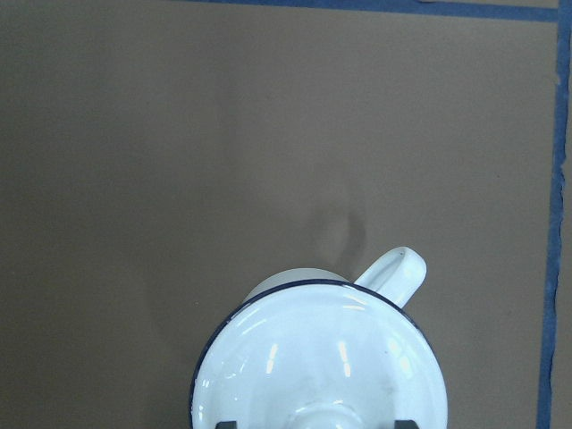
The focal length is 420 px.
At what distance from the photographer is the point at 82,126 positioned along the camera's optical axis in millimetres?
275

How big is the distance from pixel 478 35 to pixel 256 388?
261 mm

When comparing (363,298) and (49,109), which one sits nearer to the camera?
(363,298)

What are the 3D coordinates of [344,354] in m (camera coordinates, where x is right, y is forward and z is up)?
(0.023, 0.166, -0.055)

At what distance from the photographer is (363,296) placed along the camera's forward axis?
0.170m

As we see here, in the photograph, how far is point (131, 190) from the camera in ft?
0.903

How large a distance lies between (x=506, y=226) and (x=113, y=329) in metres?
0.270

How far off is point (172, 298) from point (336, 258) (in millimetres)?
112

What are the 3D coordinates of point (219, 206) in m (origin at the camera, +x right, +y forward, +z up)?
(-0.044, 0.275, 0.007)

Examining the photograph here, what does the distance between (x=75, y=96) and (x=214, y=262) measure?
14.3cm

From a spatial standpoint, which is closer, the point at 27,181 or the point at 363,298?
the point at 363,298

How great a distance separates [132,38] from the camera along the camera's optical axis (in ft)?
0.904

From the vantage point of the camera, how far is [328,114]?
0.276m

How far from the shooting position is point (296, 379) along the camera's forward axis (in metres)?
0.165

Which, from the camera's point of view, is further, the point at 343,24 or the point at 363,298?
the point at 343,24

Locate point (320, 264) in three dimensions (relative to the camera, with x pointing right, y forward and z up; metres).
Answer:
(0.023, 0.276, -0.032)

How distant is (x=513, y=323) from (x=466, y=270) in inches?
1.89

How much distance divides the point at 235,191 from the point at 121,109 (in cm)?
9.3

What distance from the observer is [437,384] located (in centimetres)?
17.1

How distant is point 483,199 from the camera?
0.907 feet

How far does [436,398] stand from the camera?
6.66 inches
